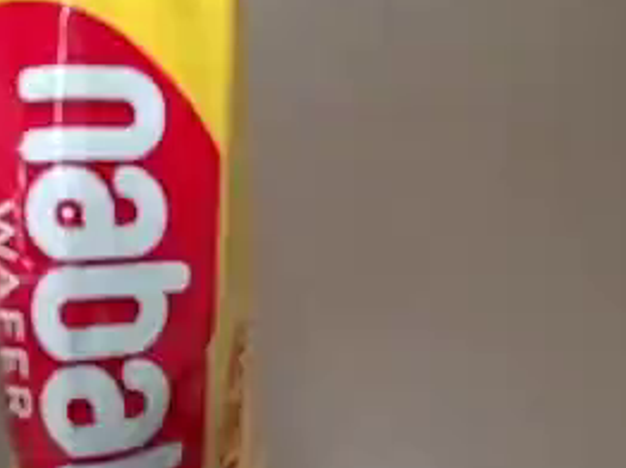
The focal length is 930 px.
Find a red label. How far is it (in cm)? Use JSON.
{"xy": [87, 154], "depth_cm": 8.2}
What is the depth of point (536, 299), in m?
0.446
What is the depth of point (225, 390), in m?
0.111
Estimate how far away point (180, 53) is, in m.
0.083
